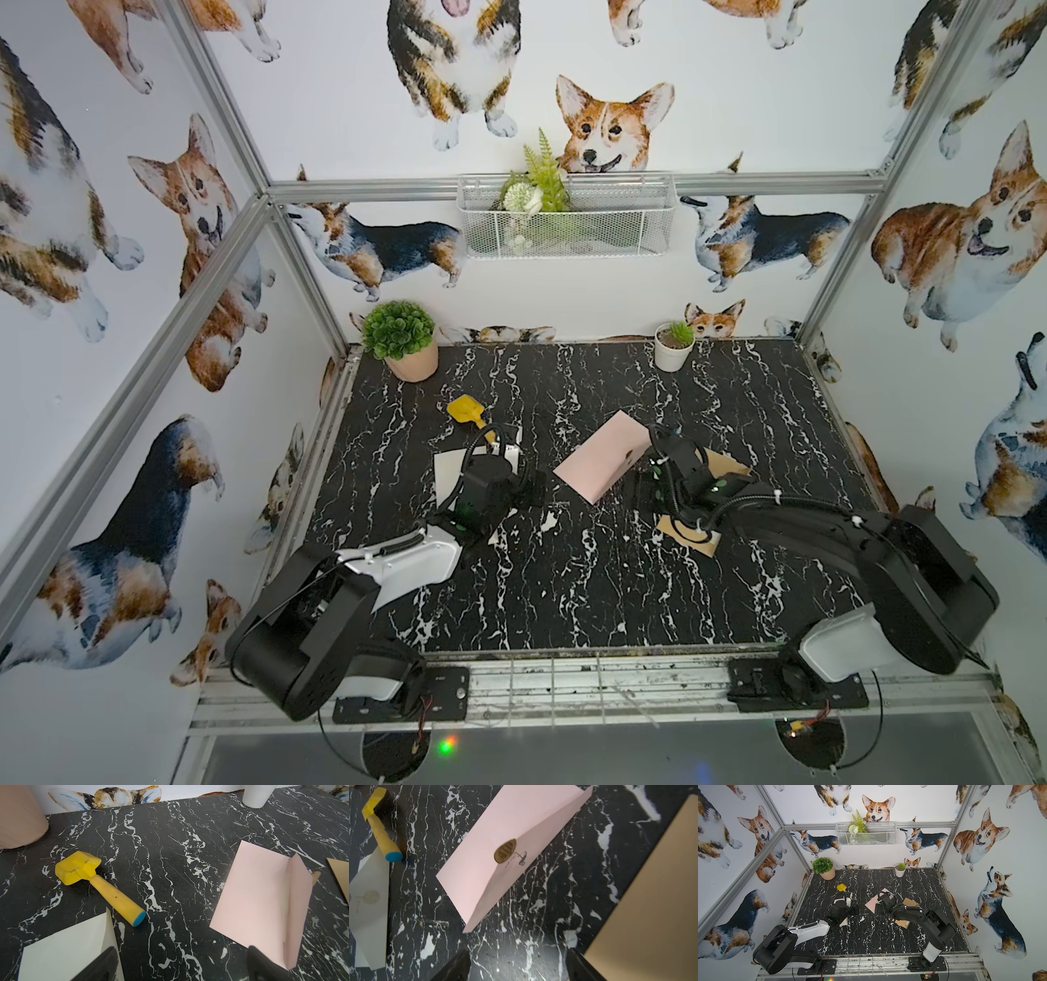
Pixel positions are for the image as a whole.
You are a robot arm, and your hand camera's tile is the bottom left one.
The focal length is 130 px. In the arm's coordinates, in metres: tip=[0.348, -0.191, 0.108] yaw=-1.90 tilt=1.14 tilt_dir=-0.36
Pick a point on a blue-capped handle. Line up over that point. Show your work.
Blue-capped handle: pixel (94, 881)
Where the gripper would land: (177, 970)
Error right in the image ~ -0.133 m
Error up in the image ~ 0.106 m
Image right, in the arm's axes = (cos(yaw), sin(yaw)) = (cos(-1.90), sin(-1.90)) = (-0.323, -0.946)
Image up, in the arm's axes = (-sin(yaw), cos(yaw)) = (0.946, -0.323)
Move = error right * image right + error up * image up = -0.133 * (-0.323, -0.946) + 0.106 * (0.946, -0.323) = (0.143, 0.092) m
New position = tip + move = (0.348, -0.191) + (0.143, 0.092) = (0.491, -0.099) m
Distance to move = sqrt(0.143**2 + 0.092**2) = 0.170 m
Lined up already (within 0.02 m)? 0.170 >= 0.02, so no
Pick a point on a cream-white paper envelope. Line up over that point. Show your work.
Cream-white paper envelope: pixel (63, 958)
Where the gripper would land: (177, 970)
Error right in the image ~ -0.147 m
Error up in the image ~ 0.011 m
Image right, in the arm's axes = (cos(yaw), sin(yaw)) = (cos(-1.90), sin(-1.90)) = (-0.323, -0.946)
Image up, in the arm's axes = (-sin(yaw), cos(yaw)) = (0.946, -0.323)
Move = error right * image right + error up * image up = -0.147 * (-0.323, -0.946) + 0.011 * (0.946, -0.323) = (0.058, 0.136) m
New position = tip + move = (0.348, -0.191) + (0.058, 0.136) = (0.406, -0.055) m
Distance to move = sqrt(0.058**2 + 0.136**2) = 0.148 m
Lined up already (within 0.02 m)? 0.148 >= 0.02, so no
